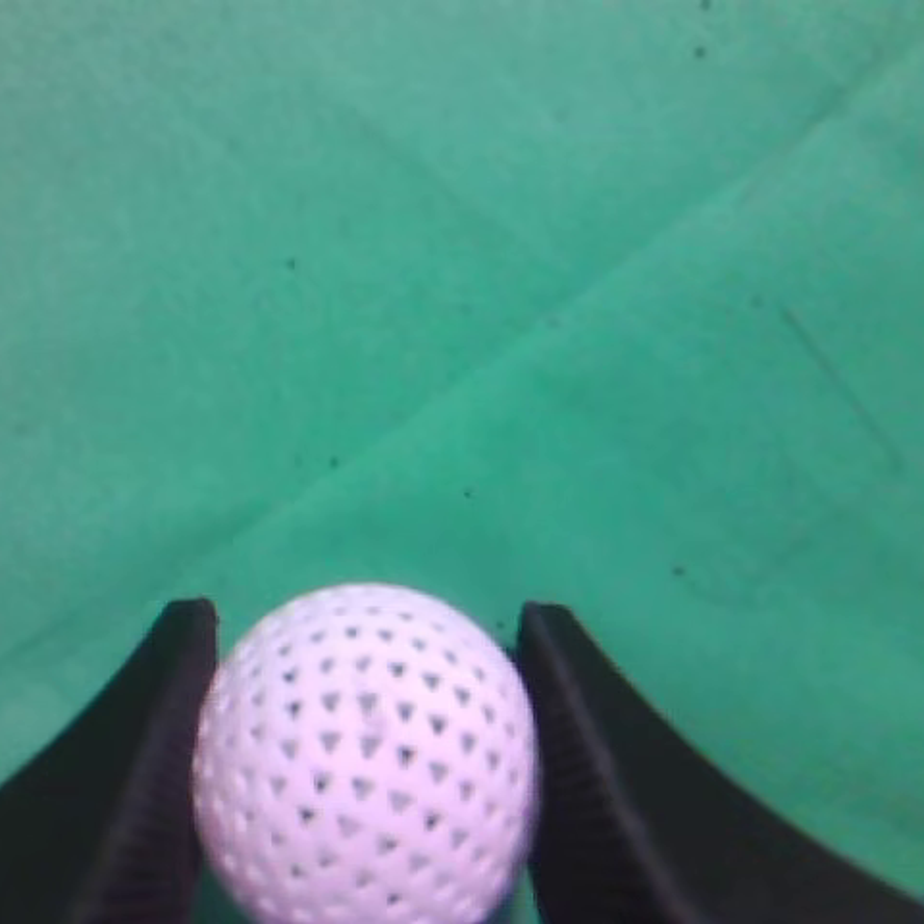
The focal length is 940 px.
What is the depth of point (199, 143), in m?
0.128
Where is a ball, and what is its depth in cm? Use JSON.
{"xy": [366, 765], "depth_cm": 8.9}
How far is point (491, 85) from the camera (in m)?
0.129
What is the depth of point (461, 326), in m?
0.130
